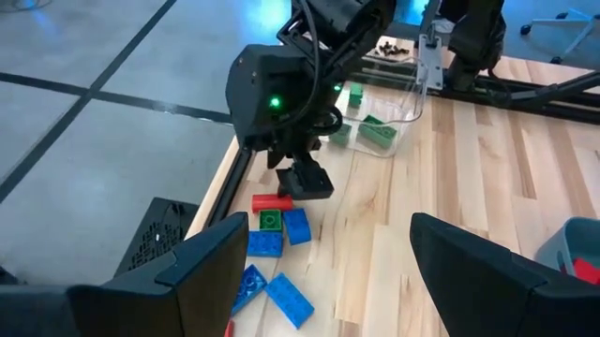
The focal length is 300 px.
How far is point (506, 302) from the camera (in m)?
0.062
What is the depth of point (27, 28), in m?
2.128
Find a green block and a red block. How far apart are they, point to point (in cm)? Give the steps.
Green block: at (380, 135), depth ≈ 53.9 cm
Red block: at (265, 201), depth ≈ 46.0 cm
Offset in the image plane ≈ 22.2 cm
Depth offset = 53.9 - 46.0 = 7.9 cm
Straight-line distance = √(offset in the image plane² + depth offset²) = √(22.2² + 7.9²) = 23.6 cm
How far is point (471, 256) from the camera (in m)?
0.072
